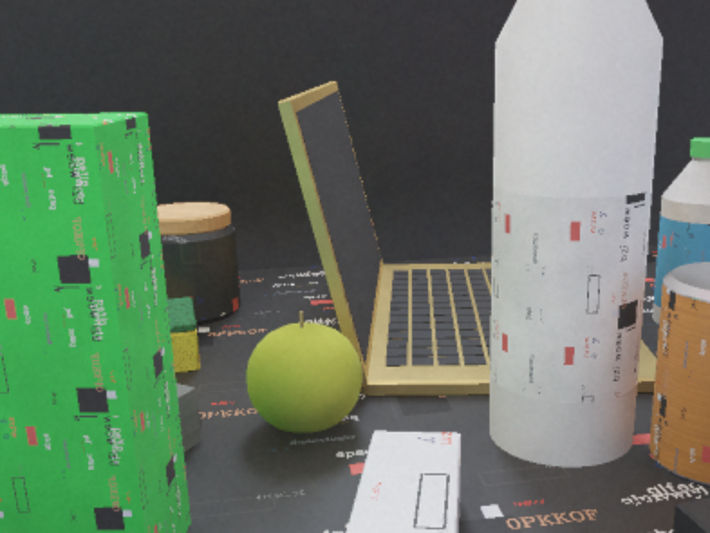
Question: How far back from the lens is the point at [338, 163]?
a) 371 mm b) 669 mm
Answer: b) 669 mm

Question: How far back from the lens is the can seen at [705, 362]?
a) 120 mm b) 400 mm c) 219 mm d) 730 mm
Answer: b) 400 mm

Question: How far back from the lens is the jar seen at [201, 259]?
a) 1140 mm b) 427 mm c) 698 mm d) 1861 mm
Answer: c) 698 mm

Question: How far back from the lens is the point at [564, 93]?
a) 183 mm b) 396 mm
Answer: b) 396 mm

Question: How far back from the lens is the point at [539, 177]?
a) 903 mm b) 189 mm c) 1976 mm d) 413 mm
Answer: d) 413 mm

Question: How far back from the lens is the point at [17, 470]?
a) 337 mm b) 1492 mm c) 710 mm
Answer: a) 337 mm

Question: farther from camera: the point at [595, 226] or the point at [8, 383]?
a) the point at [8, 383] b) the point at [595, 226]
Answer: b) the point at [595, 226]

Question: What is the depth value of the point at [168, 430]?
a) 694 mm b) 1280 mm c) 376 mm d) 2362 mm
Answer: c) 376 mm

